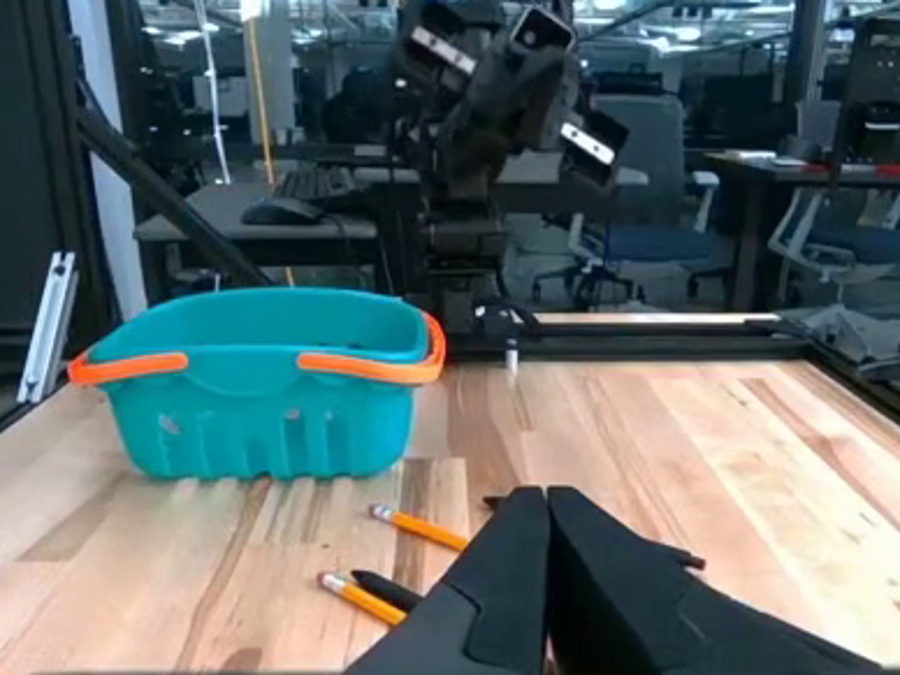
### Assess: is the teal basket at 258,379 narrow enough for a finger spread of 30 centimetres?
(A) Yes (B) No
(A) Yes

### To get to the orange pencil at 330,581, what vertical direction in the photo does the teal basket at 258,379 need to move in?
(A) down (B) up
(A) down

